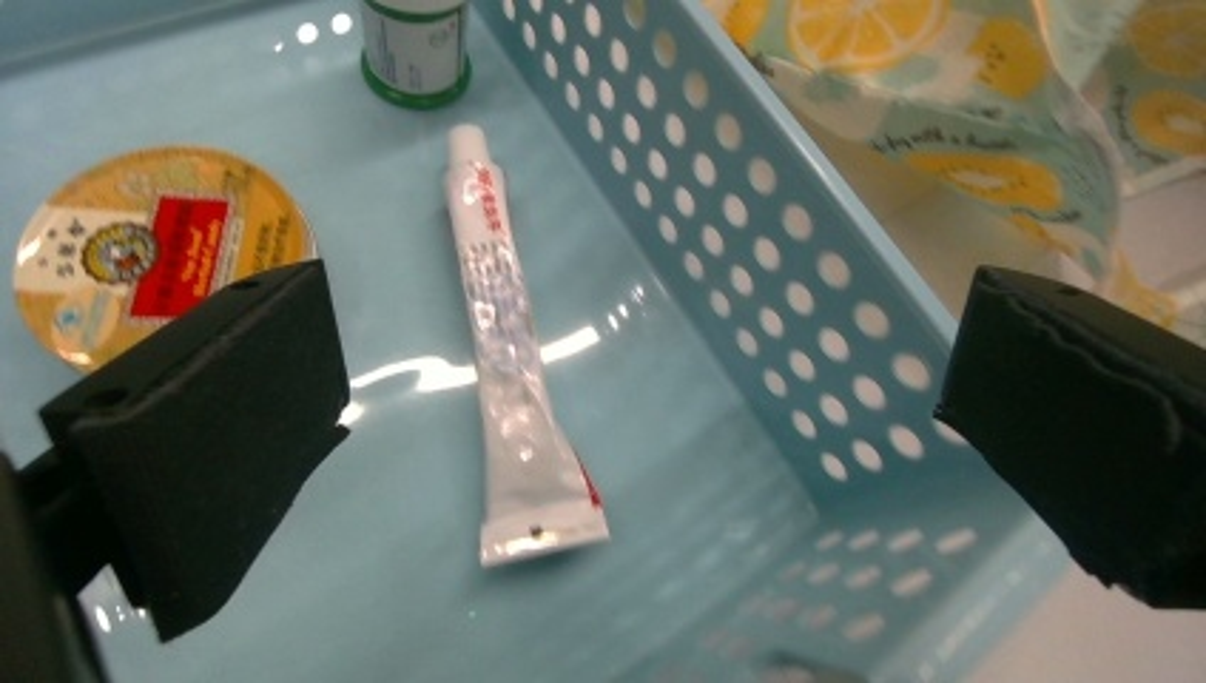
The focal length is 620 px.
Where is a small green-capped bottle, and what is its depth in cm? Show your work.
Position in the image: (416, 46)
Edges: (362, 54), (465, 54)
Apparent size = 465 − 362 = 103 px
Actual size ≈ 3.5 cm
Distance from the camera = focal length × actual size / apparent size = 620 × 3.5 / 103 = 21.1 cm
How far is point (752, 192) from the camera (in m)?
0.162
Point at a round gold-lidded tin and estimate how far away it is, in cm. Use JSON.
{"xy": [152, 243], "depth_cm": 16.5}
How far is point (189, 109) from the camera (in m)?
0.208
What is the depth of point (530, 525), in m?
0.165
